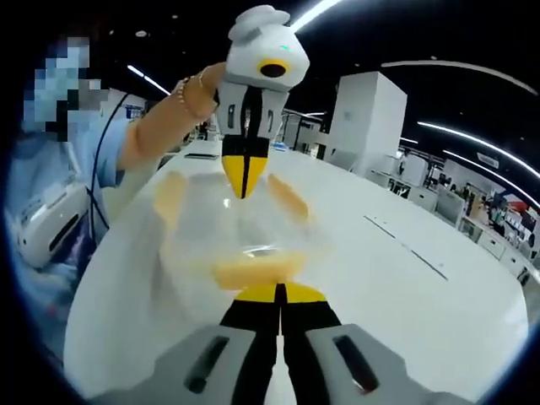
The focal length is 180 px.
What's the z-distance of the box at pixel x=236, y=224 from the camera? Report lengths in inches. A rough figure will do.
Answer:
about 11 inches
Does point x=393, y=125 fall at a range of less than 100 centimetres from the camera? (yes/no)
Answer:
no
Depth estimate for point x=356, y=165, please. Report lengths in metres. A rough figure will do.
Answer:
about 2.64 metres
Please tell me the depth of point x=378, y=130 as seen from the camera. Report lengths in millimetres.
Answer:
about 2475 millimetres
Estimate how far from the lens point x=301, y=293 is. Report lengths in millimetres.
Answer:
about 90 millimetres
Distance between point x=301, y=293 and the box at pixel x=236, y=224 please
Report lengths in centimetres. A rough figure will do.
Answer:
about 22 centimetres
